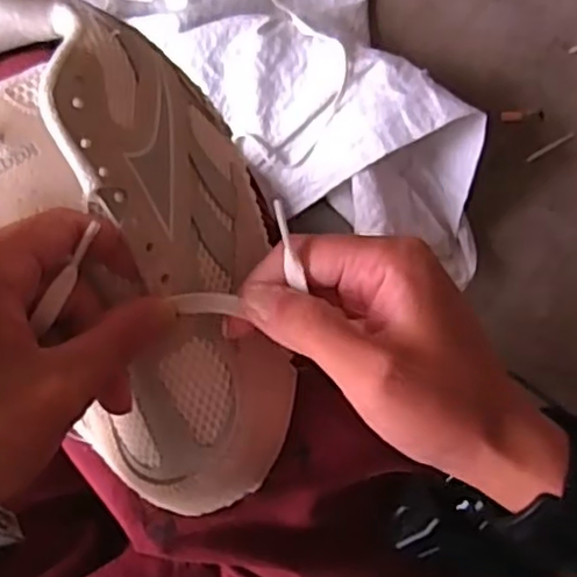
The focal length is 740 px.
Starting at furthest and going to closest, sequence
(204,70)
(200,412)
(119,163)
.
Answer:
1. (204,70)
2. (200,412)
3. (119,163)

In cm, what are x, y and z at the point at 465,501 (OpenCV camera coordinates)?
(7.7, 9.3, 33.1)

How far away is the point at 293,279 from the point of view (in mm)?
295

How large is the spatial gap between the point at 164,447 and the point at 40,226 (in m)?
0.111

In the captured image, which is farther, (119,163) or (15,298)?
(119,163)

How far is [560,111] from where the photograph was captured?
0.876 m

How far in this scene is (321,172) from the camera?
0.809 metres

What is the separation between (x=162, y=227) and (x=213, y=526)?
14.6 centimetres

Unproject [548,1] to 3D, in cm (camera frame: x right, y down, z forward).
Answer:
(30.0, -33.2, 86.3)

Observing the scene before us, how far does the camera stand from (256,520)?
0.346m

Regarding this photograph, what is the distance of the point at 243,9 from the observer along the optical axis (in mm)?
793

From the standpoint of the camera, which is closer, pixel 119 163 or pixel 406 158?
pixel 119 163

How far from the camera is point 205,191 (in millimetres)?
315

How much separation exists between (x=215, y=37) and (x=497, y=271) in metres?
0.419

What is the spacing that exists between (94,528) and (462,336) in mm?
236

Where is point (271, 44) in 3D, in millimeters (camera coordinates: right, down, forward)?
(-18, -256, 770)

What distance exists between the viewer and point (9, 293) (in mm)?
249

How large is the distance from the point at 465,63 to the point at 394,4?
4.19 inches

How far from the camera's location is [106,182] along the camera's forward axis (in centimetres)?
27.7

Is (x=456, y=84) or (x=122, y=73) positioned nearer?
(x=122, y=73)

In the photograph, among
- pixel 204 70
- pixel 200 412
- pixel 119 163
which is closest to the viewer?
pixel 119 163

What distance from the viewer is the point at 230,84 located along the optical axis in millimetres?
782

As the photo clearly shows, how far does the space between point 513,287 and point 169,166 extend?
26.09 inches
